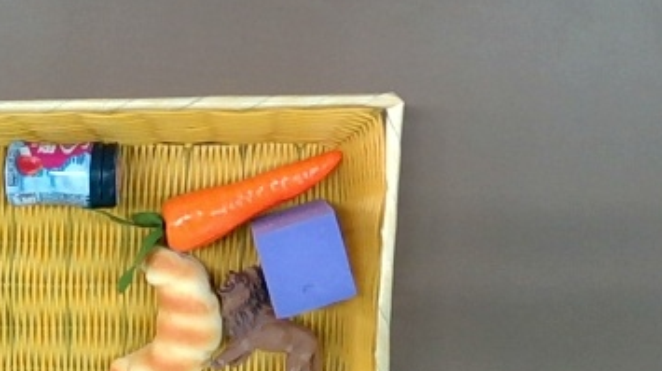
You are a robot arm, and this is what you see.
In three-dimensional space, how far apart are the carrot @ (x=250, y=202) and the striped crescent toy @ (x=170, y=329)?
In the real scene, the carrot @ (x=250, y=202) and the striped crescent toy @ (x=170, y=329) are separated by 4.4 inches, point to point.
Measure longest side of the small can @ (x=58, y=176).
The real-world length of the small can @ (x=58, y=176) comes to approximately 3.1 inches.
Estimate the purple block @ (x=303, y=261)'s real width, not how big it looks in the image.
The purple block @ (x=303, y=261) is approximately 2.4 inches in width.
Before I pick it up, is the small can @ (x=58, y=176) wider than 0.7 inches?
Yes.
